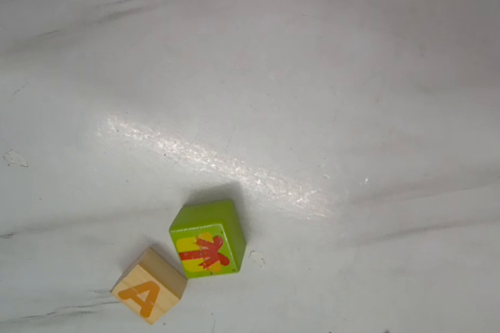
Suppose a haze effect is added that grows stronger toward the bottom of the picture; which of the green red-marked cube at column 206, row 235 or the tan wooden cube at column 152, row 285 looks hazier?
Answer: The tan wooden cube.
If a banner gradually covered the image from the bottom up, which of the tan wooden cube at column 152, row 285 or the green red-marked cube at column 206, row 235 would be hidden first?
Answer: The tan wooden cube.
